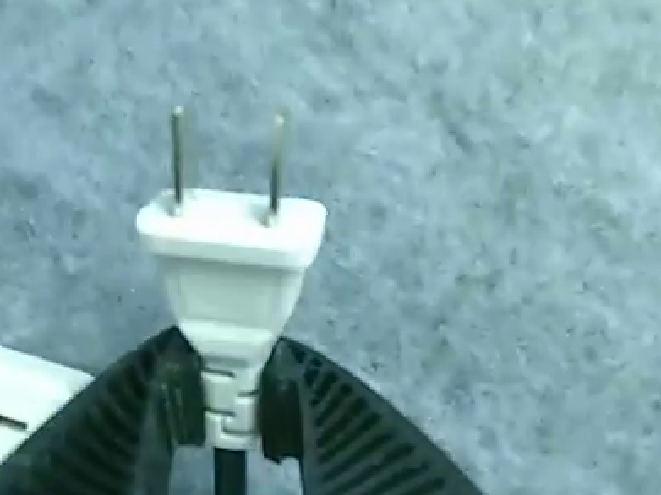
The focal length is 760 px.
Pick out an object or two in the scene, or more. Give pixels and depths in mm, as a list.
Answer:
- white plug (230,257): 114 mm

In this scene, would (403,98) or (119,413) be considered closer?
(119,413)

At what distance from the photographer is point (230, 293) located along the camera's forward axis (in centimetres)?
11.8

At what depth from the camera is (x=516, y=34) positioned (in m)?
0.16

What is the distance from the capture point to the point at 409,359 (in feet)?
0.52

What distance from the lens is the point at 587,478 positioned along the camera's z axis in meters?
0.16

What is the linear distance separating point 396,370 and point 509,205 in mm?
42

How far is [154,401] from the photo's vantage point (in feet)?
0.36

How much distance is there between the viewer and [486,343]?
0.522ft

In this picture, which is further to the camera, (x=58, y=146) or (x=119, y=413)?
(x=58, y=146)

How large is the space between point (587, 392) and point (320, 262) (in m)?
0.06

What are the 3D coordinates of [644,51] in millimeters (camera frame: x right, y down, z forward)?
(68, -43, 168)

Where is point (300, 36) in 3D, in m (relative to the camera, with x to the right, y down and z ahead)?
(-0.006, -0.044, 0.158)

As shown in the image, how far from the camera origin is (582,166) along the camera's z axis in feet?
0.54

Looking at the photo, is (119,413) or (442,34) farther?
(442,34)

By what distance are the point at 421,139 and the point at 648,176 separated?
4.9 centimetres

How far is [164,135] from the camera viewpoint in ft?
0.50

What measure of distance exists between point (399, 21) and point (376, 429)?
0.302ft
